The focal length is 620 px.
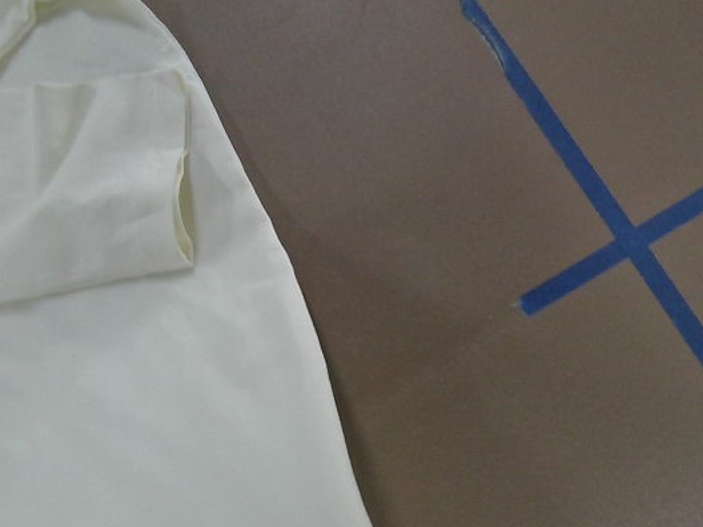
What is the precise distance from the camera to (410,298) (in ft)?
0.98

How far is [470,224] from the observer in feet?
0.98

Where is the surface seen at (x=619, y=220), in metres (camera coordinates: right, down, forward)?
(0.125, -0.020, 0.289)

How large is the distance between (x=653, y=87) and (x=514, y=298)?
12.2cm

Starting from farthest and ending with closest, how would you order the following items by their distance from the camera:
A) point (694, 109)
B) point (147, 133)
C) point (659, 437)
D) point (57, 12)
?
1. point (57, 12)
2. point (147, 133)
3. point (694, 109)
4. point (659, 437)

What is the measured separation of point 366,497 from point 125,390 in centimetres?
12.8

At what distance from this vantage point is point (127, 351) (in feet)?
1.00

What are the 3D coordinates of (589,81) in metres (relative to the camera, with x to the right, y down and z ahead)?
(0.116, -0.088, 0.303)

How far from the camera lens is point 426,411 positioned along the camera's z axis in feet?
0.94

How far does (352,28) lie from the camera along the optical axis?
32.6 cm

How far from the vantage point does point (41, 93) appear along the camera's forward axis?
33.5cm

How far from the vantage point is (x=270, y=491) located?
0.27m

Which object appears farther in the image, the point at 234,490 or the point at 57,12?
the point at 57,12

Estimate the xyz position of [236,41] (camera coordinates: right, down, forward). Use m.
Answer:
(-0.062, -0.119, 0.334)

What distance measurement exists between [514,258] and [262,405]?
13.7 centimetres

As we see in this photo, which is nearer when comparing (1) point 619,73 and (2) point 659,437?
(2) point 659,437

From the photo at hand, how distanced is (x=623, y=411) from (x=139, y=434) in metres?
0.23

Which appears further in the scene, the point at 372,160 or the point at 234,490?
the point at 372,160

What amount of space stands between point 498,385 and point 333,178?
129mm

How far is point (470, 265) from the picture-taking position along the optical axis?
29.6 centimetres

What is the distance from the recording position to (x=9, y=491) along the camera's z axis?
0.988 feet

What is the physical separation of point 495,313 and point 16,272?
0.24 metres

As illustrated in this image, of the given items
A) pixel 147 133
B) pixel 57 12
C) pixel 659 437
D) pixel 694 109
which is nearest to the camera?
pixel 659 437
